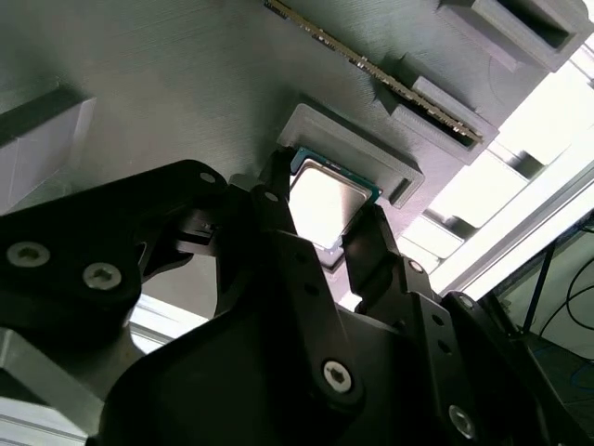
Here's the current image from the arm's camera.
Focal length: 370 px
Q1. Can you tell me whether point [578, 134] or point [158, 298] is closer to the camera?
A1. Of point [158, 298] and point [578, 134], the one nearer the lens is point [578, 134].

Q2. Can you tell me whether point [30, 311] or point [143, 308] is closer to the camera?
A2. Of point [143, 308] and point [30, 311], the one nearer the lens is point [30, 311].

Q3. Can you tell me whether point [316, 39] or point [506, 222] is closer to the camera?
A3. Of point [506, 222] and point [316, 39], the one nearer the lens is point [316, 39].

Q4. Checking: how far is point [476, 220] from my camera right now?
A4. The depth at point [476, 220] is 17.7 cm.

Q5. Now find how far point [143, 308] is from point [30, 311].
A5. Straight-line distance, point [30, 311] to point [143, 308]: 16.9 cm.

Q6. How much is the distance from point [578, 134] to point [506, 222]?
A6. Measured point to point, point [578, 134] and point [506, 222] are 4.8 cm apart.

